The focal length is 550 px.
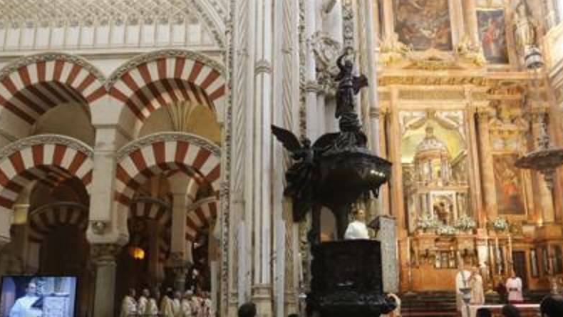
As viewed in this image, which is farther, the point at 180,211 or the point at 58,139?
the point at 180,211

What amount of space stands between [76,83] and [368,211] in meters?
5.97

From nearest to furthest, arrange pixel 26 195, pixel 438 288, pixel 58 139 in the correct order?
1. pixel 58 139
2. pixel 26 195
3. pixel 438 288

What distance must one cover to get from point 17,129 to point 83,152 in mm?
1710

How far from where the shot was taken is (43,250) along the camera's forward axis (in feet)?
45.3

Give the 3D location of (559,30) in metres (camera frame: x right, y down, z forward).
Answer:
(9.73, -4.48, 19.07)

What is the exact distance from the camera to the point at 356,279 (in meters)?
6.41

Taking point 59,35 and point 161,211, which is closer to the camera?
point 59,35

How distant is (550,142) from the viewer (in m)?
18.5

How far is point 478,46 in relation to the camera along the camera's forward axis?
20157 millimetres

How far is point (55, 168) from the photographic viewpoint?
35.7ft

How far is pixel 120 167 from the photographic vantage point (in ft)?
33.3

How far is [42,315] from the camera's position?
361 inches

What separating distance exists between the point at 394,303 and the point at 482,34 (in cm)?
1707

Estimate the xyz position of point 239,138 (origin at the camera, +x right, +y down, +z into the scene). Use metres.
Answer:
(-0.64, -0.30, 8.38)

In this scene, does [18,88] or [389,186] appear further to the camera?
[389,186]

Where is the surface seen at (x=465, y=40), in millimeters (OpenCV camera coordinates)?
(6791, -4324, 20177)

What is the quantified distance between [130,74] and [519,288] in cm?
1080

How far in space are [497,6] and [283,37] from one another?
16.1 m

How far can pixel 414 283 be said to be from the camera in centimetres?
1755

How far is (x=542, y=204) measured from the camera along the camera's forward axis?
18420 millimetres

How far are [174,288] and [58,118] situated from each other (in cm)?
497

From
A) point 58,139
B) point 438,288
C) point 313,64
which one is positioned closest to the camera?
point 313,64
